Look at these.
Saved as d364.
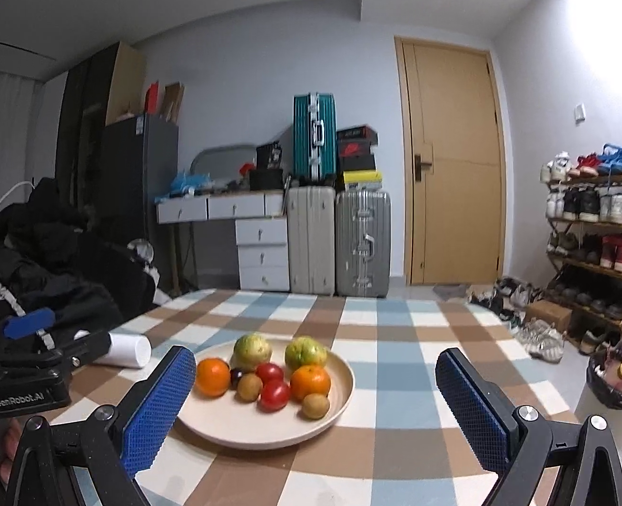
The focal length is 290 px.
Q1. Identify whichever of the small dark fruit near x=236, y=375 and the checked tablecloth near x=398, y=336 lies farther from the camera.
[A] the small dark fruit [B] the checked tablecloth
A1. B

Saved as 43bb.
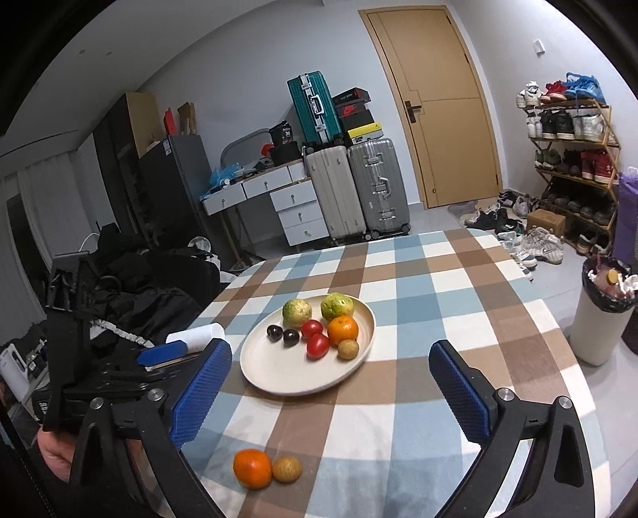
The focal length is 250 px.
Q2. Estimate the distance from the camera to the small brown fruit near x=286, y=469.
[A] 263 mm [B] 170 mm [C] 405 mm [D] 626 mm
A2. B

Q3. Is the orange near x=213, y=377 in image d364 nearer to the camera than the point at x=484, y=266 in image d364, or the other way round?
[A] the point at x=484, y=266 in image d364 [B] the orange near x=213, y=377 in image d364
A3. B

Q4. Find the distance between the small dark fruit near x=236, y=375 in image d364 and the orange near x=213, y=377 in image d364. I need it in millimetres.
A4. 30 mm

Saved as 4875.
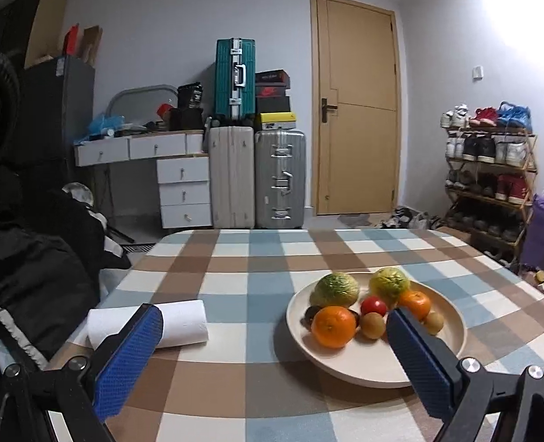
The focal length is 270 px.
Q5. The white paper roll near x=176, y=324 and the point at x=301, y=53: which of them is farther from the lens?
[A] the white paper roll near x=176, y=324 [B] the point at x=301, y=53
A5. B

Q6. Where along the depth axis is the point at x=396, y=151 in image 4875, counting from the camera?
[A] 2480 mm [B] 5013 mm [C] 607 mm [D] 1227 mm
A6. A

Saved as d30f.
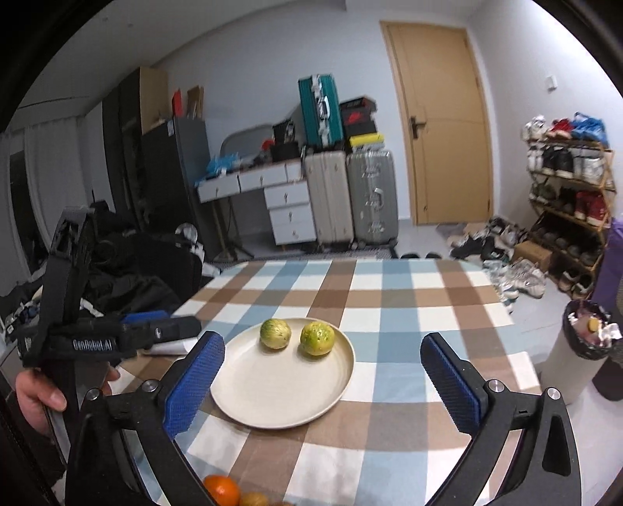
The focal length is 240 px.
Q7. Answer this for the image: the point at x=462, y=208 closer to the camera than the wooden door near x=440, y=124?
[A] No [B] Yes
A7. A

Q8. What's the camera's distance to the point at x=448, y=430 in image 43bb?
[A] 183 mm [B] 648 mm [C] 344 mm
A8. A

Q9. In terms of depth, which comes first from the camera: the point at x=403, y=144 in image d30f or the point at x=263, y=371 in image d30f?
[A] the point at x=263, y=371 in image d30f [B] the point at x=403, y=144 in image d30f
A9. A

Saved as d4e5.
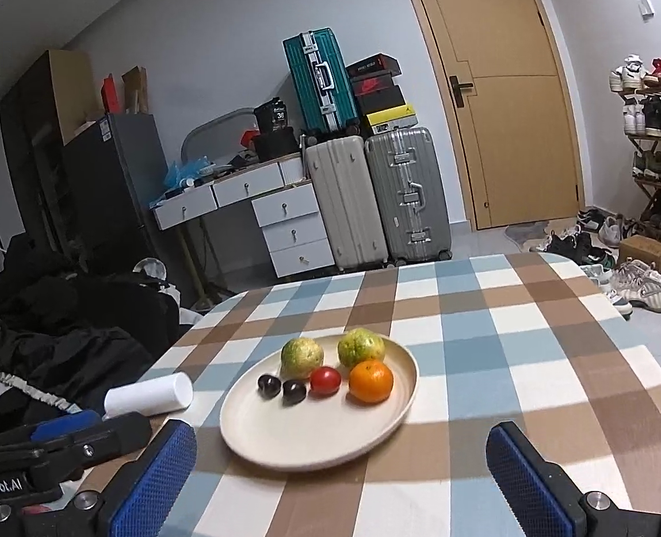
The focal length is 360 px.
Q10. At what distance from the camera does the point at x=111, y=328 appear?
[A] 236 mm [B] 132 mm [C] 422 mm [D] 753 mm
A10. D

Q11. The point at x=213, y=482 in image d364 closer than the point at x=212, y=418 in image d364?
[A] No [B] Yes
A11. B

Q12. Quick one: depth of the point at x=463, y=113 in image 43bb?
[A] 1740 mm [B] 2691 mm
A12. A

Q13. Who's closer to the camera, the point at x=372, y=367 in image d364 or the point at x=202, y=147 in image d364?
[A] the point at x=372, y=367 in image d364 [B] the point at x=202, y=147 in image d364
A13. A

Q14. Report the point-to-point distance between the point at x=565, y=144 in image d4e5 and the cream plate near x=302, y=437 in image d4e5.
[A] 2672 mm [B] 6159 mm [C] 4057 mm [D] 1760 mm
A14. A

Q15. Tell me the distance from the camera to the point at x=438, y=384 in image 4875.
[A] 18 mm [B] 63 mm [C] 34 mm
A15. B

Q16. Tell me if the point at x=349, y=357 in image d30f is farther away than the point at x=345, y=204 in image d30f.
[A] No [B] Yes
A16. A

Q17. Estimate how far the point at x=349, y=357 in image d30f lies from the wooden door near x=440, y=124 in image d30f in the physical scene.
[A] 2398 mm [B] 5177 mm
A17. A

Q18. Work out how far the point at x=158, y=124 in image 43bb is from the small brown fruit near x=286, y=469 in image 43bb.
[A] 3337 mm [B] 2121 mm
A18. A

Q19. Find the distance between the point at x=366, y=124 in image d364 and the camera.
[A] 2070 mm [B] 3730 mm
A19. A

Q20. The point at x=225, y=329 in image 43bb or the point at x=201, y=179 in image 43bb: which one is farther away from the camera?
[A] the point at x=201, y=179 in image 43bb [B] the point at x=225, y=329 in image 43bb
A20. A

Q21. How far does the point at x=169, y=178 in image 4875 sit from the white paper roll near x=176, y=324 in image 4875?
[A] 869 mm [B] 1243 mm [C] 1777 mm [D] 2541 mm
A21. C

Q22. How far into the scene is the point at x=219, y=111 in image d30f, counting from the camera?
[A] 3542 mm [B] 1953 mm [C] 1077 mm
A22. B

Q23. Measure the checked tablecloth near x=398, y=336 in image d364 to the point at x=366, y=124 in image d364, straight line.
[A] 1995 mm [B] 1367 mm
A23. A

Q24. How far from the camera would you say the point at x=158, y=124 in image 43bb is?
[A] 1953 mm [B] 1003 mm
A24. A

